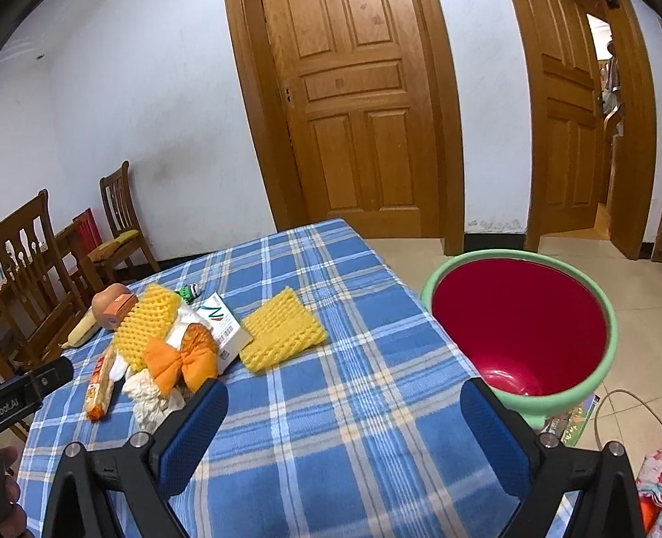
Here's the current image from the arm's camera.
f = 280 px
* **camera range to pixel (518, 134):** 97 centimeters.
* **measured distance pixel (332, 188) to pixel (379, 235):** 39 centimeters.
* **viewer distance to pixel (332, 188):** 158 centimeters.
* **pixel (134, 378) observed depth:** 18 centimeters.
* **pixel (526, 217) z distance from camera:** 116 centimeters.
